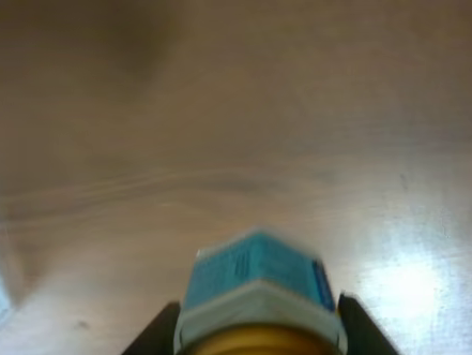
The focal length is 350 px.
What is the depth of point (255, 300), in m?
0.08
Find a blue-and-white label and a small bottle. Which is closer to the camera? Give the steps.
Blue-and-white label: pixel (258, 257), depth: about 9.1 cm
Small bottle: pixel (260, 336), depth: about 7.1 cm
Depths: 7.1 < 9.1
Closer to the camera: small bottle
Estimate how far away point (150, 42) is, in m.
0.21
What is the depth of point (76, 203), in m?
0.24
